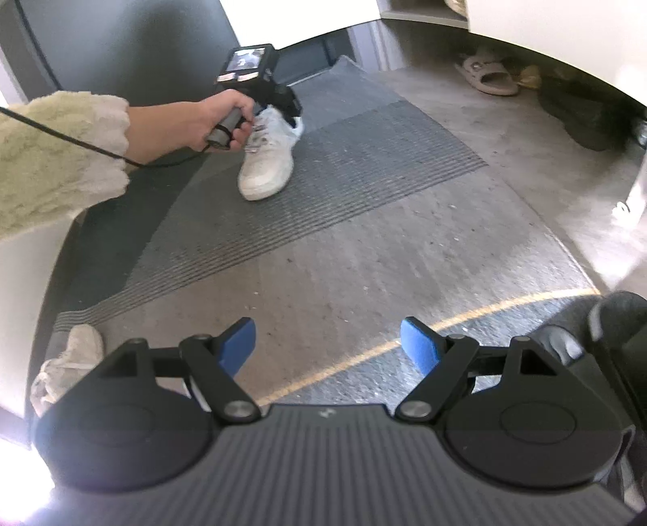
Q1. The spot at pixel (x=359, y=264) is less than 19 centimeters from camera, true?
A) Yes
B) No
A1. B

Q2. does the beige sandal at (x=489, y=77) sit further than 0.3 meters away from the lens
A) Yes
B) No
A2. A

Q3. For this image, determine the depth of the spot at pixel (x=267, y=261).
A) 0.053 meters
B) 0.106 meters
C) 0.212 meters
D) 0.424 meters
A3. D

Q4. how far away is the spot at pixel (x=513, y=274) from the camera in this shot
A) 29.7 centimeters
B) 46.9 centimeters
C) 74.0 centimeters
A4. A

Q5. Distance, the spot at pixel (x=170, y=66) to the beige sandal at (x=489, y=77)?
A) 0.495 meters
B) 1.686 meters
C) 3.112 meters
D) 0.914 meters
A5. D

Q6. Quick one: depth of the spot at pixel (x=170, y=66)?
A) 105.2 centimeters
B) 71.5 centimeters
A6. B

